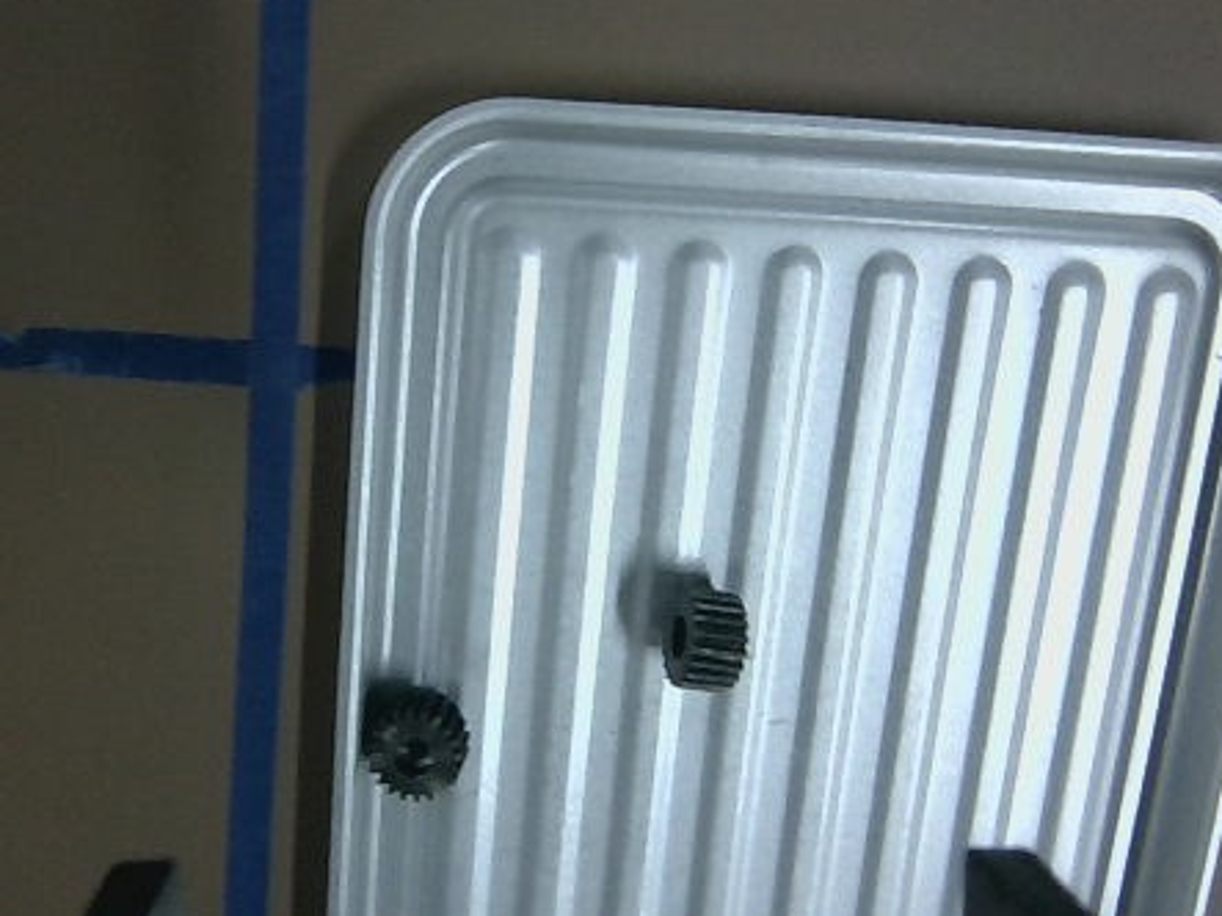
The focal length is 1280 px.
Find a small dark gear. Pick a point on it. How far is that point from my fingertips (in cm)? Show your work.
Where the fingertips would meet: at (563, 884), depth: about 16.0 cm
Small dark gear: at (417, 738), depth: about 28.2 cm
Forward = object depth - fingertip depth = 28.2 - 16.0 = 12.2 cm
Right of the fingertips: about -2.3 cm
Down from the fingertips: about 1.2 cm
Total distance = sqrt(forward^2 + right^2 + down^2) = sqrt(12.2^2 + (-2.3)^2 + 1.2^2) = 12.5 cm
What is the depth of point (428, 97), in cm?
26.3
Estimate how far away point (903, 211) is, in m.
0.269
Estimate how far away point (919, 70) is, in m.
0.265
